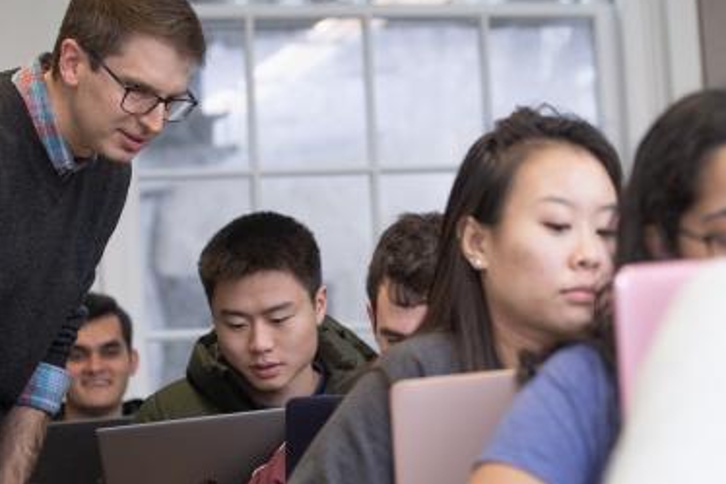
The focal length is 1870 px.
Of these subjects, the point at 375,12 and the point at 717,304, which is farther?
the point at 375,12

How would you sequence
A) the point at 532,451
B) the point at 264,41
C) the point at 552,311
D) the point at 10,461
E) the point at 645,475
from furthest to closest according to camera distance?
the point at 264,41
the point at 10,461
the point at 552,311
the point at 532,451
the point at 645,475

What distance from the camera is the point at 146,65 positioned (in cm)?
285

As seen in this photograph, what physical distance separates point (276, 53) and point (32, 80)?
256 centimetres

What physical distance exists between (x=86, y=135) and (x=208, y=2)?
254 cm

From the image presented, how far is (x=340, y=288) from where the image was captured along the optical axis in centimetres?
527

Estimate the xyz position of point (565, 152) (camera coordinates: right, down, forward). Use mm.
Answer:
(268, -118, 2468)

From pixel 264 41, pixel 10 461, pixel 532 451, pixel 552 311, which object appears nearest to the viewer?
pixel 532 451

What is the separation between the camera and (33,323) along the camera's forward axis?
2810 millimetres

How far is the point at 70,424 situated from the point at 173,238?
151 centimetres

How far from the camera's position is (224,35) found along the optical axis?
5293 mm

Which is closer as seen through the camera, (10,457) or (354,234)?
(10,457)

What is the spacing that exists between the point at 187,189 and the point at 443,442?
3.25 metres

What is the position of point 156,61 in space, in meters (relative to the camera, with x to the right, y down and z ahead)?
(-0.31, -0.27, 2.87)

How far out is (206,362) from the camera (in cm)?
387

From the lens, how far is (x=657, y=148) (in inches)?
75.6

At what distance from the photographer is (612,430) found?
1.75m

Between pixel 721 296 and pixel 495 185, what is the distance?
4.25 feet

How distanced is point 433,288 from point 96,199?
63 centimetres

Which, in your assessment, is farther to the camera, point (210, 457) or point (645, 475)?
point (210, 457)

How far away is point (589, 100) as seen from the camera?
5.53 metres

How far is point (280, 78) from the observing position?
5.34 m

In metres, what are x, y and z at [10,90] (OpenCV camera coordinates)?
(-0.51, -0.22, 2.76)
